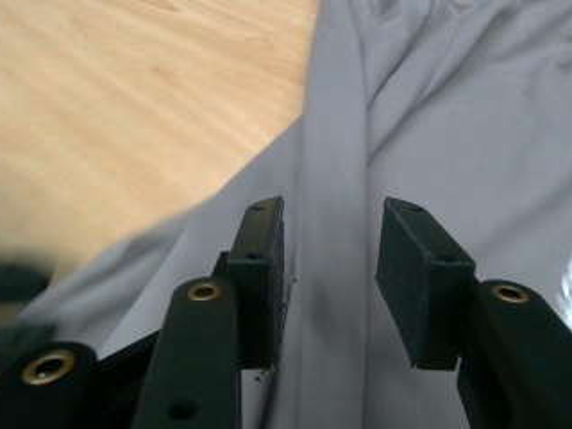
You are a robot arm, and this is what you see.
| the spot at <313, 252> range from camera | 17 centimetres |
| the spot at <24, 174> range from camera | 21 centimetres |
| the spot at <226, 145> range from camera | 21 centimetres |
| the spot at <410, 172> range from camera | 19 centimetres |
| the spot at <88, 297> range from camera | 16 centimetres |
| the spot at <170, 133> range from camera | 22 centimetres |
